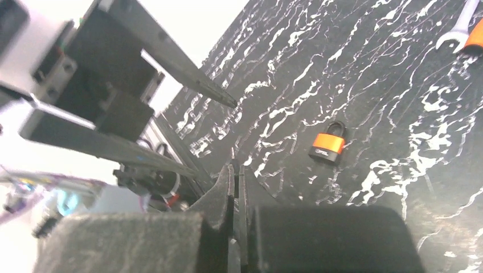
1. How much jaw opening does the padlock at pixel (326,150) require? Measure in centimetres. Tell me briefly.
About 4.2 cm.
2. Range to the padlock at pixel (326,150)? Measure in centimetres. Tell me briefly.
Somewhere near 37.7 cm.
